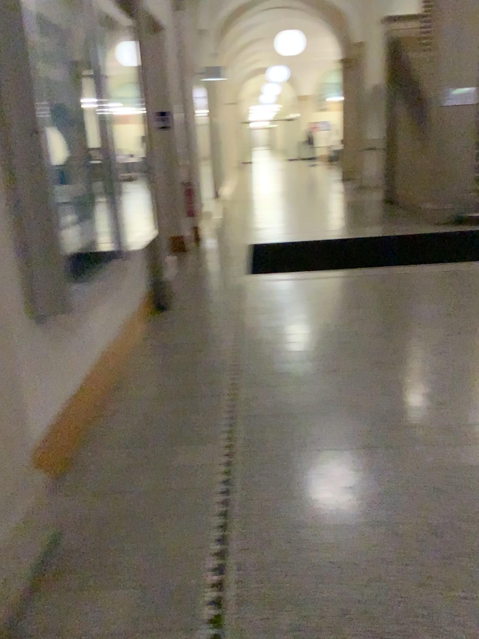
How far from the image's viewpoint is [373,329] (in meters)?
4.61

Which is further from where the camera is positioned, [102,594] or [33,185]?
[33,185]

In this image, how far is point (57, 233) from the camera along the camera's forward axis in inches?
121

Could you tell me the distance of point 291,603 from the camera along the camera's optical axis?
77.2 inches

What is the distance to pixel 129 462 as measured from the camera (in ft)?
9.54

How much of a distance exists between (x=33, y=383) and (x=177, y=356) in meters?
1.45

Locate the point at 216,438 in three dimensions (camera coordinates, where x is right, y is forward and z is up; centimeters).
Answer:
(-11, 310, -58)

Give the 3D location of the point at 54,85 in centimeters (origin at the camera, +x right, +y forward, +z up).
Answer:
(-92, 321, 116)

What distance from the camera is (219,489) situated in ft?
8.66

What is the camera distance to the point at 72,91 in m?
3.48

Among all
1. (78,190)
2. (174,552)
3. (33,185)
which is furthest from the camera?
(78,190)

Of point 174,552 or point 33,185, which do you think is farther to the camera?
point 33,185

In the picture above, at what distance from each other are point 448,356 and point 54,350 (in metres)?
2.35

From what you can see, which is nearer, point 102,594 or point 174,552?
point 102,594

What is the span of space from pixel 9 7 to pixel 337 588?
2.53 meters

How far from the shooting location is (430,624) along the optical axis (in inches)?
72.7

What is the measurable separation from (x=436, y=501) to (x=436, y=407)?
0.90m

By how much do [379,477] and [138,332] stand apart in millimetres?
2648

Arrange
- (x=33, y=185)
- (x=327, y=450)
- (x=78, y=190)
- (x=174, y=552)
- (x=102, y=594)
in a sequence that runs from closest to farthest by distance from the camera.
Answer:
(x=102, y=594) → (x=174, y=552) → (x=33, y=185) → (x=327, y=450) → (x=78, y=190)

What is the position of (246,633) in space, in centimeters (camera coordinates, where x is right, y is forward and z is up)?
(2, 186, -92)

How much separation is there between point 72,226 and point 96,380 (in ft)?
3.13

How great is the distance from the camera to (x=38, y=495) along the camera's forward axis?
263 centimetres

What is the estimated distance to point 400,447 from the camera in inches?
114
